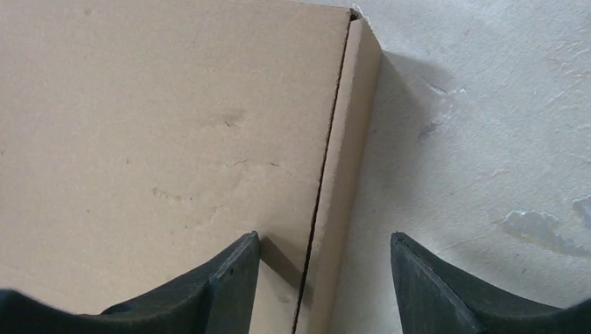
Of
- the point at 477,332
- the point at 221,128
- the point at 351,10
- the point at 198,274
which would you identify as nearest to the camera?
the point at 477,332

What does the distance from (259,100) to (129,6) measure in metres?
0.073

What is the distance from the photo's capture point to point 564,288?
0.144m

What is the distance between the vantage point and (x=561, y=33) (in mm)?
143

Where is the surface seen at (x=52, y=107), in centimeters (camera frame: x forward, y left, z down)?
(18.6, 11.2, -2.8)

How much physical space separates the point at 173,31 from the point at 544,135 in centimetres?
15.9

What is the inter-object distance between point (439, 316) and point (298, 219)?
0.071 m

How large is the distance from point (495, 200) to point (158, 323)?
0.478 ft

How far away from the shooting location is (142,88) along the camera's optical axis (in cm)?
16.8

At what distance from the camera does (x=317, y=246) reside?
5.63 inches

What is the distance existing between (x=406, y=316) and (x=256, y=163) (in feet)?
0.253

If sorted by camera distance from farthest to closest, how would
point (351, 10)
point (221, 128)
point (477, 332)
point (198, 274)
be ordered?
point (221, 128) > point (351, 10) > point (198, 274) > point (477, 332)

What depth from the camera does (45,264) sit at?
0.194m

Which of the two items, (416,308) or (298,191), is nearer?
(416,308)

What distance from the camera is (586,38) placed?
0.138 metres

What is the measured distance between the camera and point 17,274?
20.1 cm

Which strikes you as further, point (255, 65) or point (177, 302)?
point (255, 65)

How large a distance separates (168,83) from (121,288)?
95 millimetres

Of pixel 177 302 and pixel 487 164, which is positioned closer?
pixel 177 302

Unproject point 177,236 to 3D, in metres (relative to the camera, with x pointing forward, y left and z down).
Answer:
(0.167, 0.050, 0.030)

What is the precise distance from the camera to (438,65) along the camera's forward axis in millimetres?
171

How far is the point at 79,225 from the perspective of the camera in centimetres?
18.5

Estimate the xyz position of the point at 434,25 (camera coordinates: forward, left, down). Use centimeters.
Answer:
(17.2, -6.5, -6.6)
